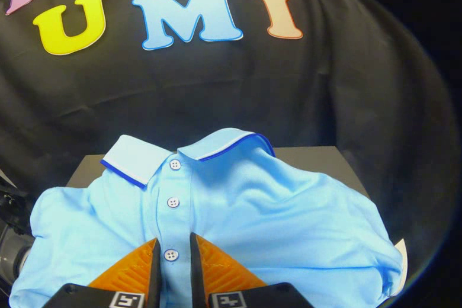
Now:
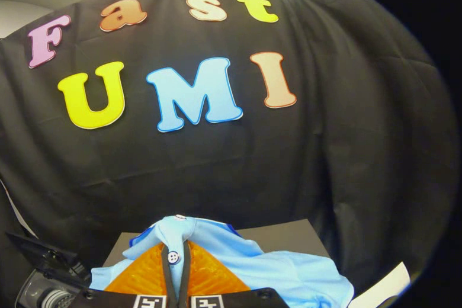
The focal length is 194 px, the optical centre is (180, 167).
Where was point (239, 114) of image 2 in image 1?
[239, 36]
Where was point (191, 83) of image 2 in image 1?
[183, 4]
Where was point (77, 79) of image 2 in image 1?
[54, 11]
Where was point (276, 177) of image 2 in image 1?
[275, 110]
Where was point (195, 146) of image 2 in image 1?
[186, 65]
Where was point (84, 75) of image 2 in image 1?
[62, 7]
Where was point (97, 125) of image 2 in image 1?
[73, 49]
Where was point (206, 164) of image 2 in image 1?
[197, 87]
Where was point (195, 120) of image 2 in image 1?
[187, 38]
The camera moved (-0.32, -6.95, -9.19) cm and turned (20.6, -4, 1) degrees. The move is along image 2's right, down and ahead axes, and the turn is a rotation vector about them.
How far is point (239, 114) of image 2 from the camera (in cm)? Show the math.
Same point in image 1: (239, 36)
Lens distortion: too large to triangulate
Estimated depth ≈ 72.7 cm
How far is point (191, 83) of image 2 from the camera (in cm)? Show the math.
Same point in image 1: (183, 4)
Lens distortion: too large to triangulate
Estimated depth ≈ 70.3 cm
